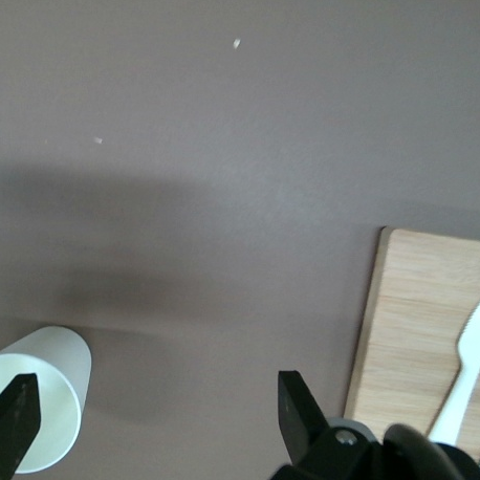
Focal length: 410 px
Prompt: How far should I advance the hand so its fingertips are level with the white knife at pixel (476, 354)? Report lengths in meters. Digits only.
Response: 0.134

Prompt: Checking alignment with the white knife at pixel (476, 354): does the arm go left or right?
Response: right

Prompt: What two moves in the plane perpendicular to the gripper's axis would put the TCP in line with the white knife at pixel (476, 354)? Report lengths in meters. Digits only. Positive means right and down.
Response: 0.234, 0.051

